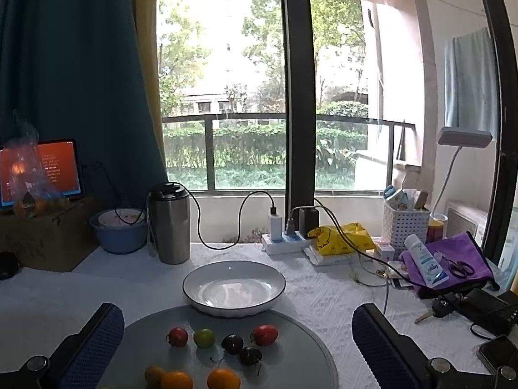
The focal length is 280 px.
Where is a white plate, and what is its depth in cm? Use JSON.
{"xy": [226, 288], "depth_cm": 50.8}
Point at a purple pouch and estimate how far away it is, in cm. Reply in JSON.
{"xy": [459, 247], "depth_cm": 48.3}
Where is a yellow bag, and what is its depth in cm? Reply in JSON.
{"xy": [330, 243], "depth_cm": 57.1}
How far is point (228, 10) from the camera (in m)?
1.696
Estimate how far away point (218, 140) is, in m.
2.130
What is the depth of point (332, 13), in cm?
178.6
